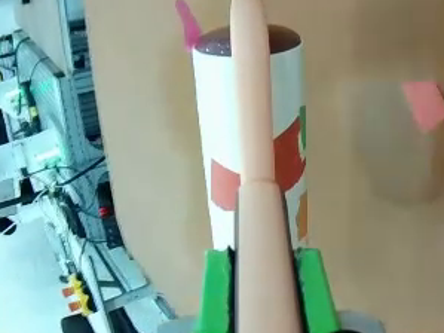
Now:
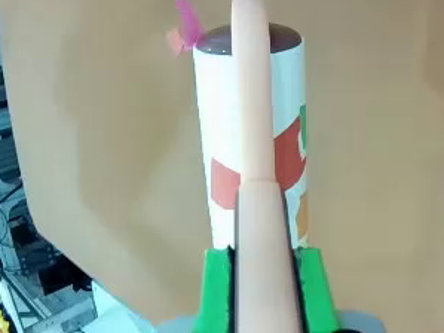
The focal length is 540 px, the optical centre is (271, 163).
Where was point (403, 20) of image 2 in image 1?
out of view
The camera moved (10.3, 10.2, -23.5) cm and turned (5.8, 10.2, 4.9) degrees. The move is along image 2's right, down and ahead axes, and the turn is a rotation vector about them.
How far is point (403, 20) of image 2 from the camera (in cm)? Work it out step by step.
Match in image 1: out of view, so can't triangulate
Estimated depth ≈ 31.7 cm
